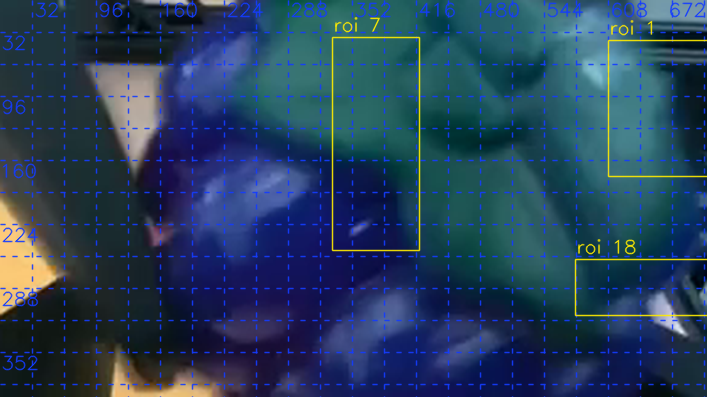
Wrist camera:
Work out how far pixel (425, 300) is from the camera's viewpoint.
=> ~5.9 cm
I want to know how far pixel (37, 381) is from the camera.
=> ~7.1 cm
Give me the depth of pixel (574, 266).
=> ~5.9 cm
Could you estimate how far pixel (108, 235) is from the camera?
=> ~6.5 cm
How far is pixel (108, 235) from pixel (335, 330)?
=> ~2.1 cm
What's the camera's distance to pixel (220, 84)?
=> ~6.1 cm
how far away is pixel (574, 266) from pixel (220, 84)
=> ~2.9 cm
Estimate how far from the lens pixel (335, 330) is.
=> ~6.0 cm
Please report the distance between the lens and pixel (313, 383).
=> ~6.1 cm
